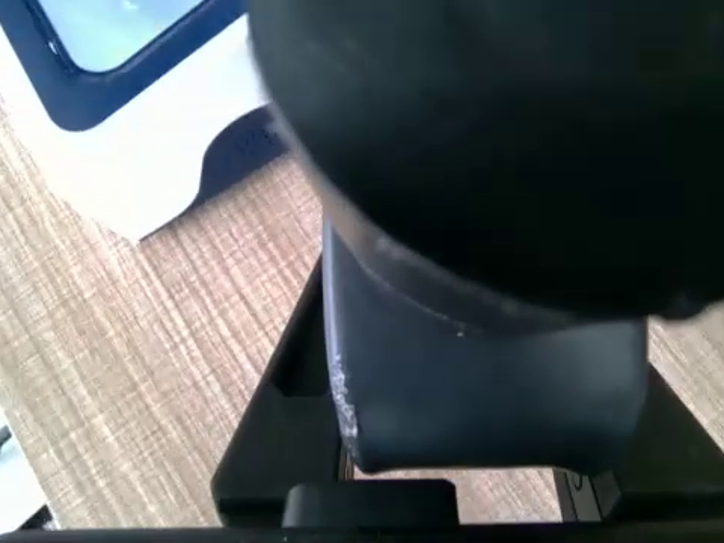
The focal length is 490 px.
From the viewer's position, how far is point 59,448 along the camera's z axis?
0.561 ft

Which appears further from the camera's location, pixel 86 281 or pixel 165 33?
pixel 86 281

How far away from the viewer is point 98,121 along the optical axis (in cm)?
12.7

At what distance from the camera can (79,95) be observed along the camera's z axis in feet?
0.418

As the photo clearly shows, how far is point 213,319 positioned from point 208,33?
9.2 cm

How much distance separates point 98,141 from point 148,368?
80 mm

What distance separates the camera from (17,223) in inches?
7.43

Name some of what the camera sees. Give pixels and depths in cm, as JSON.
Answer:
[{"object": "white barcode scanner", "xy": [109, 91], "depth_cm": 12.7}]

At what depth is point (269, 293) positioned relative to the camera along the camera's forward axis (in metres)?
0.174

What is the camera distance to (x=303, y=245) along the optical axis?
17.6 cm

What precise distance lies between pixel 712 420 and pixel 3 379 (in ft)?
0.779

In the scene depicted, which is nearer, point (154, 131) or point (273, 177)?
point (154, 131)

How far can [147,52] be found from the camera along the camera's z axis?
0.417 ft

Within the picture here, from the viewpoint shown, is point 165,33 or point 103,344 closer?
point 165,33

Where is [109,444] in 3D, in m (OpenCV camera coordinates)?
(-0.084, 0.058, 0.169)

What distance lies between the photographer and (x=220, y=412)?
16.8 centimetres

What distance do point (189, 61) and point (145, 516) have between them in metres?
0.140

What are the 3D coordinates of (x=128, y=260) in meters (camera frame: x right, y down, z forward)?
(-0.083, -0.004, 0.182)
